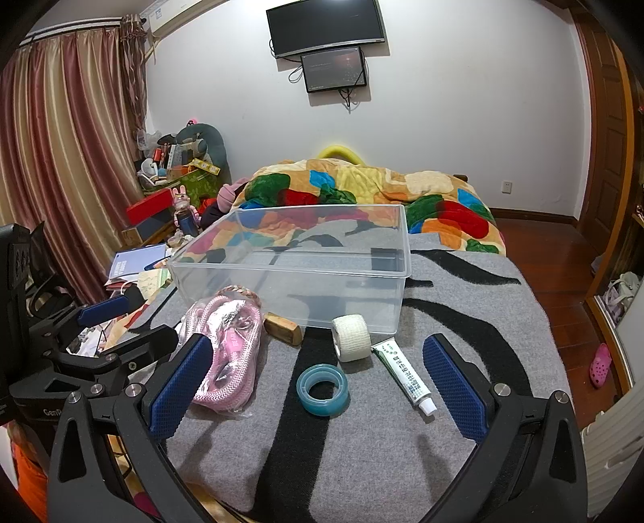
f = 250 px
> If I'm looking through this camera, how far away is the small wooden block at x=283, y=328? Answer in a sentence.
By my estimate, the small wooden block at x=283, y=328 is 22.3 cm from the camera.
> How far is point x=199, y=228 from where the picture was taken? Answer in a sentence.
Point x=199, y=228 has a depth from the camera of 115.6 cm.
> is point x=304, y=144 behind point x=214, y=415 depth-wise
yes
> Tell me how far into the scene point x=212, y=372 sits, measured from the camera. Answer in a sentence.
The distance between the lens and point x=212, y=372 is 18.2 cm.
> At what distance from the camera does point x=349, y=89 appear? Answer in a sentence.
Point x=349, y=89 has a depth from the camera of 132.4 cm.
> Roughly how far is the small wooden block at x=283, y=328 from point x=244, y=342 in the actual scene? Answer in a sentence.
The distance separating the small wooden block at x=283, y=328 and point x=244, y=342 is roughly 3.8 cm.
